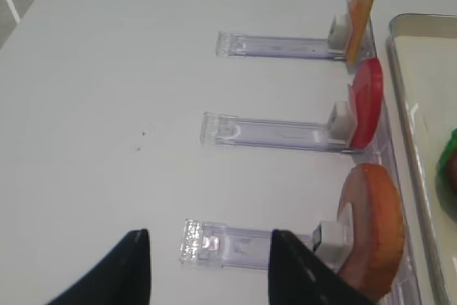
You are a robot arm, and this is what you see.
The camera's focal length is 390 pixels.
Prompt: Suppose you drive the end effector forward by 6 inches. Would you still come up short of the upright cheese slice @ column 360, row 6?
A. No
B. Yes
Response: B. Yes

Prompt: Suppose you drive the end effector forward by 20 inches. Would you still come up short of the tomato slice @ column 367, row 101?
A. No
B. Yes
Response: A. No

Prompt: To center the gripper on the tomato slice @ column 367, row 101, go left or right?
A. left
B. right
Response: B. right

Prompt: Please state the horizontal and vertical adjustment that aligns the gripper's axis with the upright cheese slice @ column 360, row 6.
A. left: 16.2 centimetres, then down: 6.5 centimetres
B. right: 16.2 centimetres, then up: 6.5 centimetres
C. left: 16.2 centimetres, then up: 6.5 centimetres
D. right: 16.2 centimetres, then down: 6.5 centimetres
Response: B. right: 16.2 centimetres, then up: 6.5 centimetres

